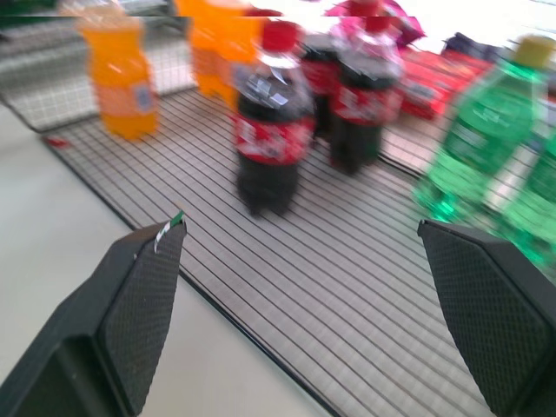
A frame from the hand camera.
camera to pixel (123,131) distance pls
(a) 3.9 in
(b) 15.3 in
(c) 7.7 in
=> (b)
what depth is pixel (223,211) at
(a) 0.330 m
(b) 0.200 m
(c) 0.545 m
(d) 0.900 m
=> (a)
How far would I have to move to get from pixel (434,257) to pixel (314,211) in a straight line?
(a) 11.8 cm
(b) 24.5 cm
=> (b)
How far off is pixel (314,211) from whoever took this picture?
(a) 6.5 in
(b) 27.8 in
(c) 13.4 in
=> (c)
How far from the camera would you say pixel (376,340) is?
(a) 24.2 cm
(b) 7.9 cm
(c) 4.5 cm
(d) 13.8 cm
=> (a)
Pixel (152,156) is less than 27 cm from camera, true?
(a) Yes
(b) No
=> (b)
